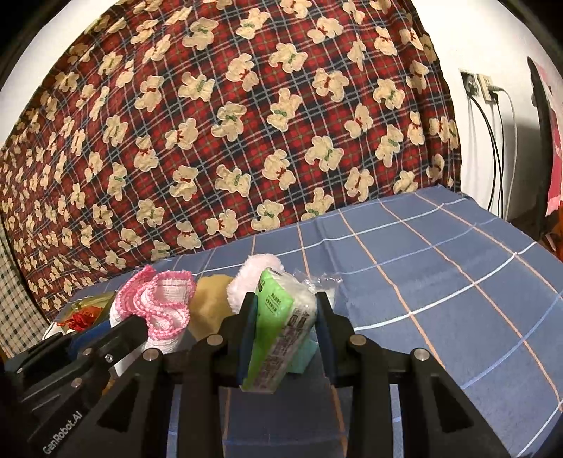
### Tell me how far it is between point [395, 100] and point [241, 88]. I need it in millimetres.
~302 mm.

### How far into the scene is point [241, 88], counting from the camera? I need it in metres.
~0.311 m.

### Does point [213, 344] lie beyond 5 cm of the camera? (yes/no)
Yes.

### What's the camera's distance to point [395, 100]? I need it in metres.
~0.326 m.

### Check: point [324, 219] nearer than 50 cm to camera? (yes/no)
Yes.

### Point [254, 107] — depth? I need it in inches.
~13.3 in.

